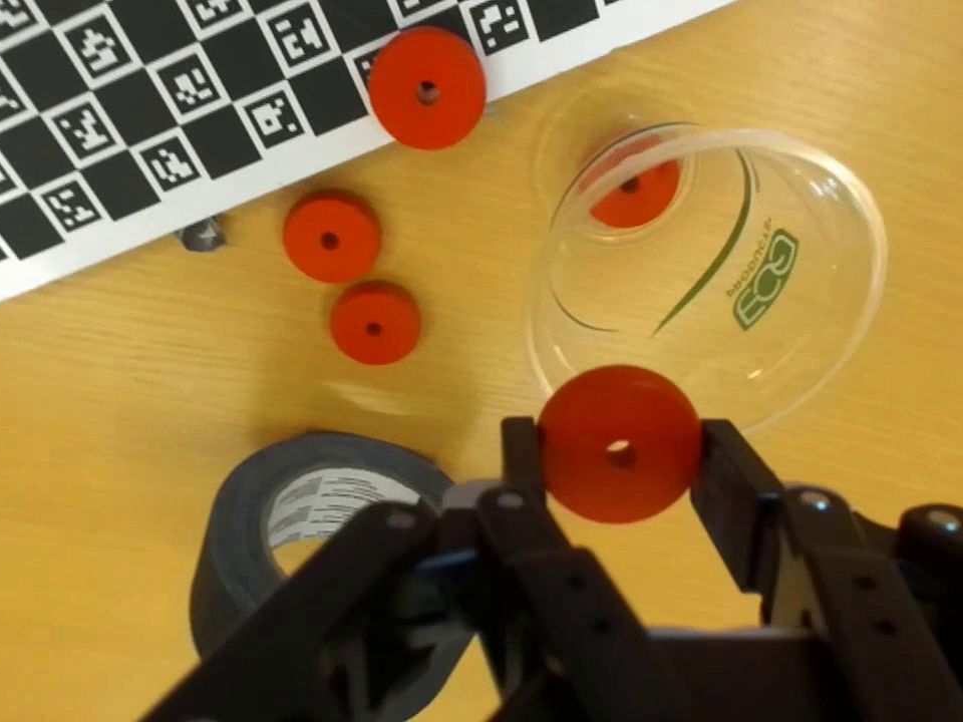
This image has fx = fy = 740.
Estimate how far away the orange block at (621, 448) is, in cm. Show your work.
True span ~ 3.6 cm
Endpoints: (614, 366), (629, 523)
Span in pixels = sqrt((629 - 614)**2 + (523 - 366)**2) = 158 px
Depth = focal length * true span / span in pixels = 740 * 3.6 / 158 = 16.9 cm
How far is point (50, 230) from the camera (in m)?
0.26
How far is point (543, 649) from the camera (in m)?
0.09
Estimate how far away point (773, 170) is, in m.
0.29
